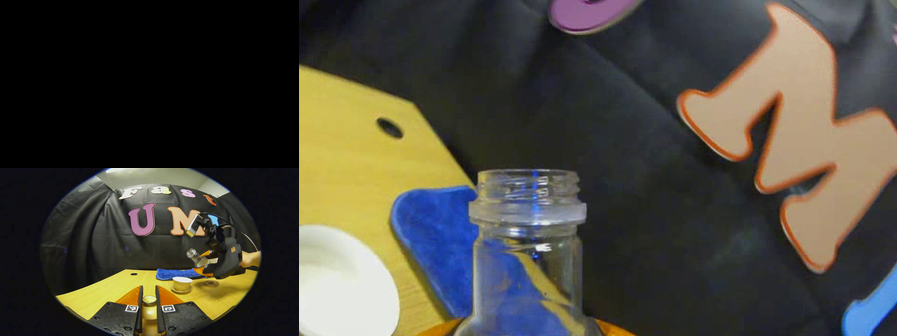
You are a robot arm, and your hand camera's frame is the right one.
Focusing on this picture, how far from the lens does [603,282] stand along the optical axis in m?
0.487

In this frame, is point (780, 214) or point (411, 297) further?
point (780, 214)

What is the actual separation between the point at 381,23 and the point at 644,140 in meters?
0.596

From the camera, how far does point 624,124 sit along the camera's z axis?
1.610 ft

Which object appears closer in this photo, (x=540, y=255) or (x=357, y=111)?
(x=540, y=255)

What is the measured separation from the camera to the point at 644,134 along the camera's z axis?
19.06 inches

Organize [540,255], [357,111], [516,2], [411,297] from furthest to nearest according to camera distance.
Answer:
[516,2] → [357,111] → [411,297] → [540,255]

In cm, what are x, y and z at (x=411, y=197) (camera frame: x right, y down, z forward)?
(-22.8, 3.9, 32.0)

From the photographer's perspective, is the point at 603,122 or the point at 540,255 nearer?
the point at 540,255

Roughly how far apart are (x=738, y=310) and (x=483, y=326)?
0.479 m

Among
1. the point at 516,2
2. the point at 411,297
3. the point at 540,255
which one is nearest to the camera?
the point at 540,255

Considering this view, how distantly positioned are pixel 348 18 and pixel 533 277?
77.1cm

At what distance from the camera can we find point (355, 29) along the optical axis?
1.461 ft

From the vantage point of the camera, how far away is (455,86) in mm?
496

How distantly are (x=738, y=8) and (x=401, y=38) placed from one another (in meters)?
0.652

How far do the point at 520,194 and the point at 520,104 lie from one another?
0.442m

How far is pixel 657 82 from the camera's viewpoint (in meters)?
0.481

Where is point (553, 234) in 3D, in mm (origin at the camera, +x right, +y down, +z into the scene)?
(-15, 25, 98)

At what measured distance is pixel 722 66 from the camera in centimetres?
45.8

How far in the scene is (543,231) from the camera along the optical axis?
0.096 meters

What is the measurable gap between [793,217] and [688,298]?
230 millimetres

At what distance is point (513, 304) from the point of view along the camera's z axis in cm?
9.3

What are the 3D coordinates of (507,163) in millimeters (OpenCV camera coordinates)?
(-164, -10, 530)
